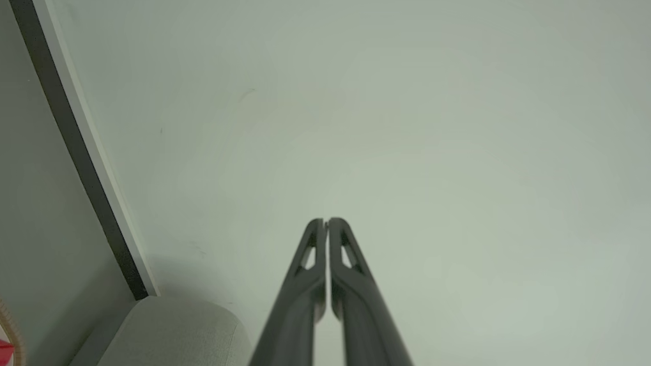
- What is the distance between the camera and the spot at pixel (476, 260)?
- approximately 748 mm
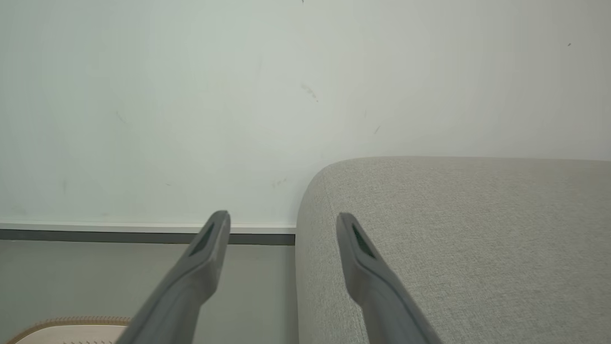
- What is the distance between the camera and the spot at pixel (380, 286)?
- approximately 72 mm
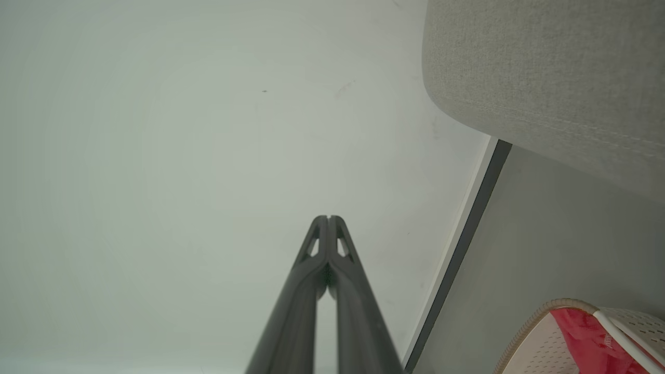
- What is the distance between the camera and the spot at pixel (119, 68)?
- approximately 479 mm
